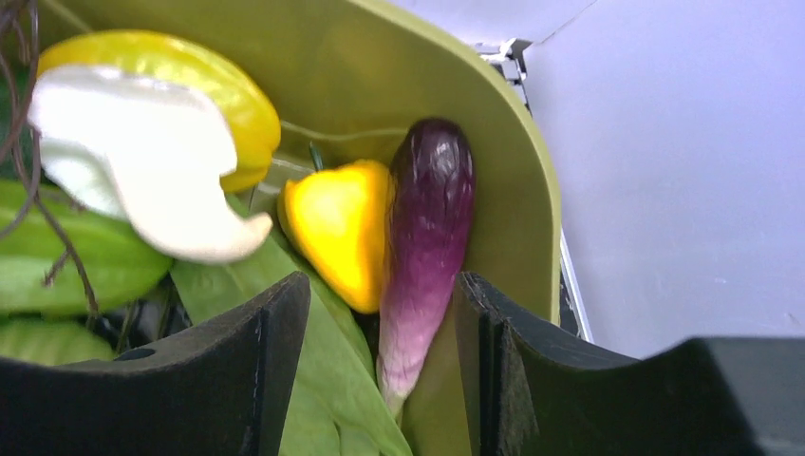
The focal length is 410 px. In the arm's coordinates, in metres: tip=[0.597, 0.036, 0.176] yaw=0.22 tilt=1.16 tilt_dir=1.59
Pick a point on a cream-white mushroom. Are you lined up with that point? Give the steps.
Cream-white mushroom: pixel (138, 147)
Spot straight below the gripper: (320, 297)
Gap right in the image ~ -0.085 m
Gap up in the image ~ 0.050 m
Image right, in the arm's axes = (cos(yaw), sin(yaw)) = (cos(0.22), sin(0.22)) = (0.976, 0.218)
Image up, in the arm's axes = (-sin(yaw), cos(yaw)) = (-0.218, 0.976)
Move = gap right * image right + gap up * image up = -0.085 * (0.976, 0.218) + 0.050 * (-0.218, 0.976) = (-0.094, 0.030) m
New position = tip + move = (0.597, 0.036) + (-0.094, 0.030) = (0.503, 0.066) m
Distance to move = sqrt((-0.094)**2 + 0.030**2) = 0.099 m
Lined up (within 0.02 m)? 0.099 >= 0.02, so no
